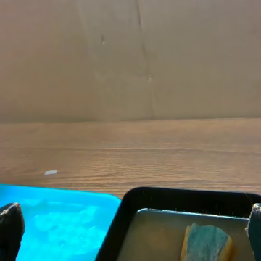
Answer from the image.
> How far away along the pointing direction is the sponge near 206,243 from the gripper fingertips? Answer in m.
0.108 m
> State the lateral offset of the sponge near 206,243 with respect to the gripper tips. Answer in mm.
right 76 mm
